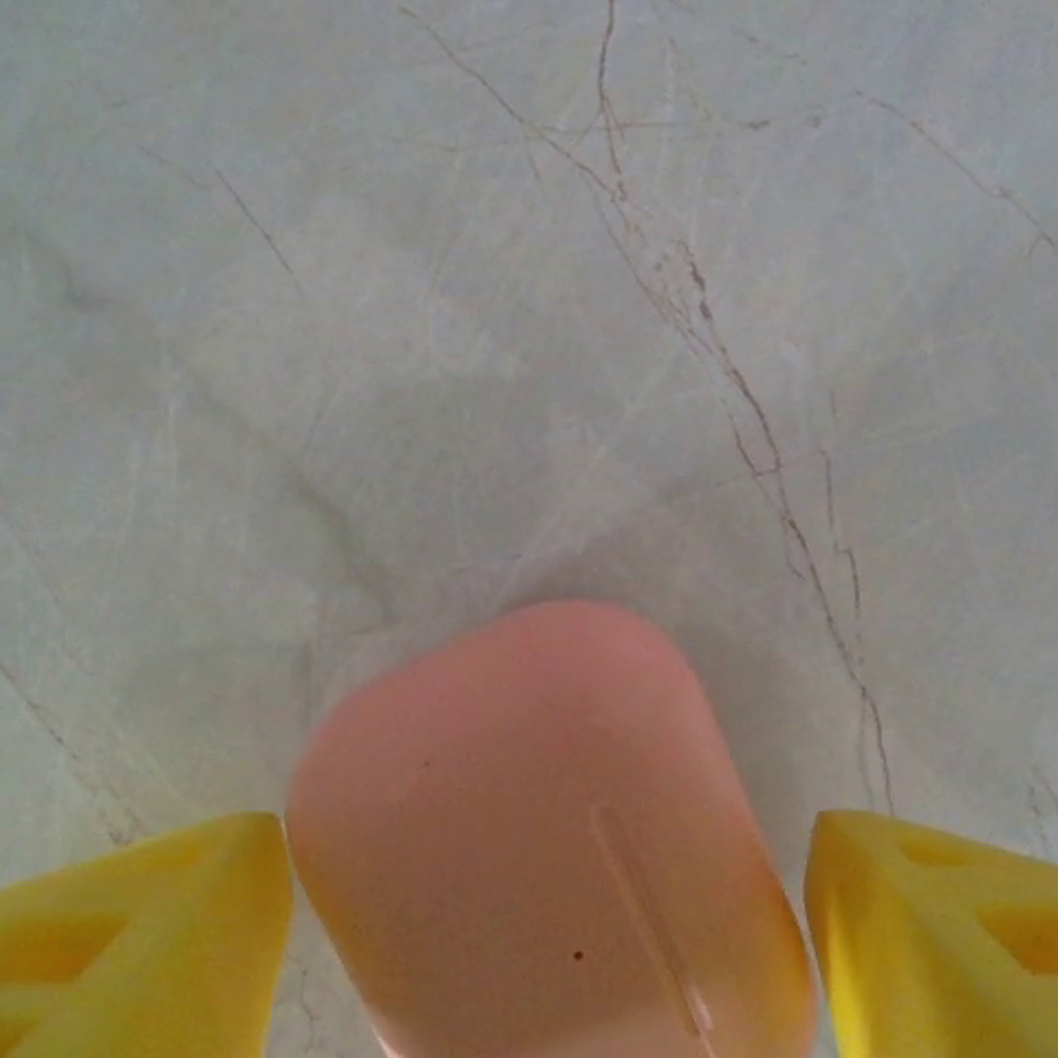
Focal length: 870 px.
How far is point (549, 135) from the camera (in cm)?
9.7
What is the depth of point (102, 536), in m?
0.093
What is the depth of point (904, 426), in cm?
10.6
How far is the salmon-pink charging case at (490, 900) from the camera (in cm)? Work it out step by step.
Physical span ≈ 4.3 cm
Edge pixels: (343, 960), (746, 798)
Span in the image = √((746 - 343)² + (960 - 798)²) = 434 px
Depth = focal length · physical span / span in the image = 870 · 4.3 / 434 = 8.6 cm
